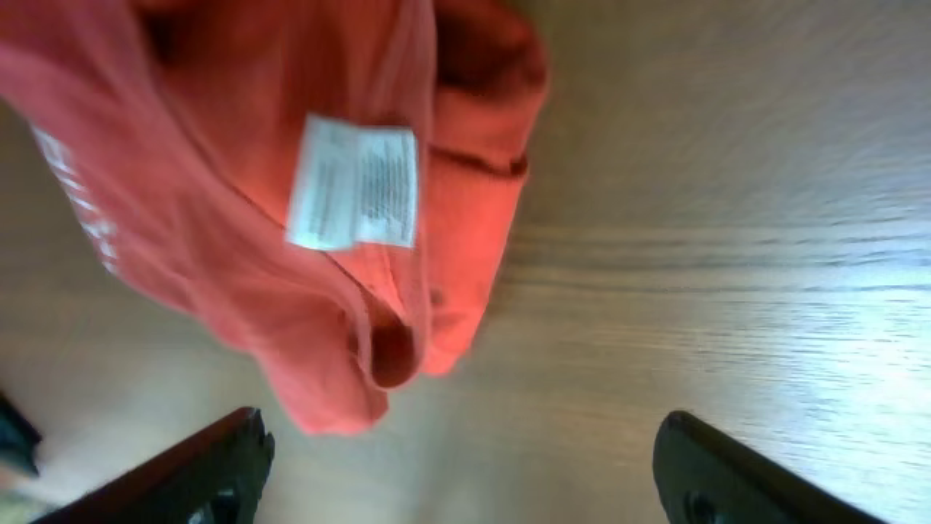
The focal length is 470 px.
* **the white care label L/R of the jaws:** left
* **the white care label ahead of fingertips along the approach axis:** 0.06 metres
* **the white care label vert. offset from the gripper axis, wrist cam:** 0.03 metres up
